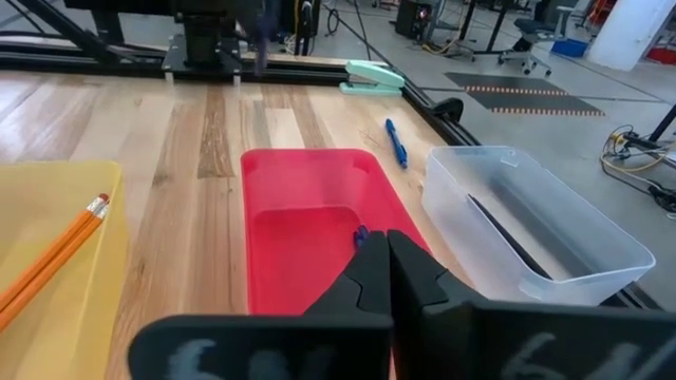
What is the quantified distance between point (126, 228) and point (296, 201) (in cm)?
14.8

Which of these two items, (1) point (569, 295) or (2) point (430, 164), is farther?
(2) point (430, 164)

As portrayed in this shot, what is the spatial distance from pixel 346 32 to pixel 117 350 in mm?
4612

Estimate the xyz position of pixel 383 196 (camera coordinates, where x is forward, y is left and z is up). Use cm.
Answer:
(30.6, -3.6, -0.3)

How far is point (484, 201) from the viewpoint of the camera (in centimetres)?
41.6

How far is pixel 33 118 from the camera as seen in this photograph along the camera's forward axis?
0.406m

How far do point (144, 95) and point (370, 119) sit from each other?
340 millimetres

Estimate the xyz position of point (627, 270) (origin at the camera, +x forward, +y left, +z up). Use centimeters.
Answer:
(26.0, -21.7, -5.9)

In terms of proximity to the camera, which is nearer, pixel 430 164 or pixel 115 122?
pixel 430 164

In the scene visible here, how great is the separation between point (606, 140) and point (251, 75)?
10.680 ft

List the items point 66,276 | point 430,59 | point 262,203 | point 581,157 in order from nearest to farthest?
1. point 66,276
2. point 262,203
3. point 581,157
4. point 430,59

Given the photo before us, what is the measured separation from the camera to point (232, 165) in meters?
0.396

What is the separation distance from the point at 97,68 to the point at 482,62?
4484 millimetres

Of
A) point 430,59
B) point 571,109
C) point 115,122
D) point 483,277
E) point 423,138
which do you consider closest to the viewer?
point 483,277

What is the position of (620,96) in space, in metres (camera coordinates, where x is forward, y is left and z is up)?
(3.811, -3.107, 1.086)

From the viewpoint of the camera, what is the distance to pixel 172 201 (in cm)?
33.2

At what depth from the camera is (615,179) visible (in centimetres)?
231.6

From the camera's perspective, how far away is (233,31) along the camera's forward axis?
62.3 centimetres

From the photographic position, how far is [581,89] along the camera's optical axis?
3.805 m

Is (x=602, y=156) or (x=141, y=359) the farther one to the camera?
(x=602, y=156)

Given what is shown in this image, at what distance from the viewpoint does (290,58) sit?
0.691 metres

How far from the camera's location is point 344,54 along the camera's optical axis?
3602 millimetres

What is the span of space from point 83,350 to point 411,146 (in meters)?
0.431
